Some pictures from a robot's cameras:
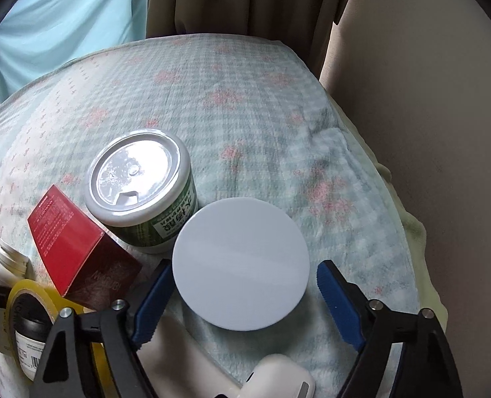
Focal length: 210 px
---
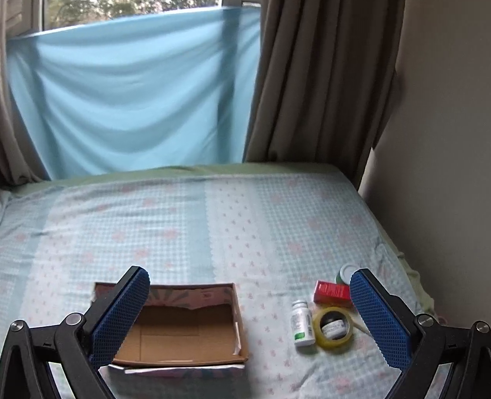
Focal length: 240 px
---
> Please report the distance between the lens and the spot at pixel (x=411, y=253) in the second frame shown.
28.7 inches
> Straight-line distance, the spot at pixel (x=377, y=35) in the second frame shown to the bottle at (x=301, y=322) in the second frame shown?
35.7 inches
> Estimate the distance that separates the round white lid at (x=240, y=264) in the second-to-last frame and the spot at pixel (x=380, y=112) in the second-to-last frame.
17.2 inches
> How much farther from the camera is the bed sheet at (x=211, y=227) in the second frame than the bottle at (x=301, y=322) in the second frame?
10.0 inches
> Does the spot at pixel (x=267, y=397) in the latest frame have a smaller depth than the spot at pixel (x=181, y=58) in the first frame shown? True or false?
False
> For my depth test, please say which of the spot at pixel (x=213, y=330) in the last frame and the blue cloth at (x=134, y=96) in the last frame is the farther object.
The blue cloth at (x=134, y=96) in the last frame
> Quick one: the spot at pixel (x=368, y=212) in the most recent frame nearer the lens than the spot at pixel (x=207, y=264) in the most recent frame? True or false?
False
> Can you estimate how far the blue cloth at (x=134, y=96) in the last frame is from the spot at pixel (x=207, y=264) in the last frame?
28.1 inches
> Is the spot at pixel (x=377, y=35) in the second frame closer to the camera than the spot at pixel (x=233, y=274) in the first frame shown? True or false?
False
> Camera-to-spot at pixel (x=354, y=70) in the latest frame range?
28.2 inches
